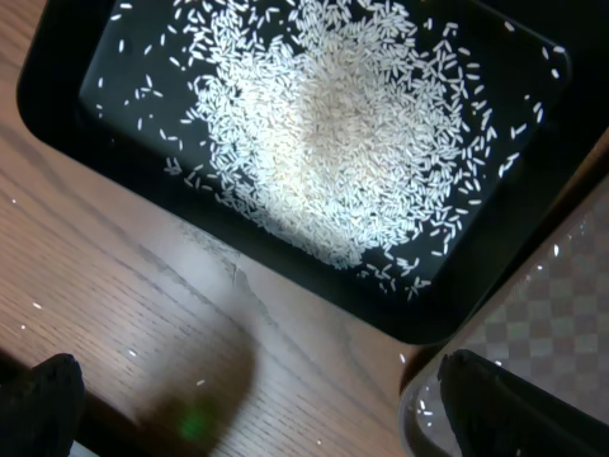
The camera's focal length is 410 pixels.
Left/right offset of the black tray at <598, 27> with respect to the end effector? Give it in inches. About 6.3 in right, I think.
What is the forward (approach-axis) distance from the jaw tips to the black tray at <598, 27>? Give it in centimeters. Something like 14.5 cm.
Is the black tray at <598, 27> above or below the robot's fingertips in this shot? The black tray at <598, 27> appears above the robot's fingertips in the shot.
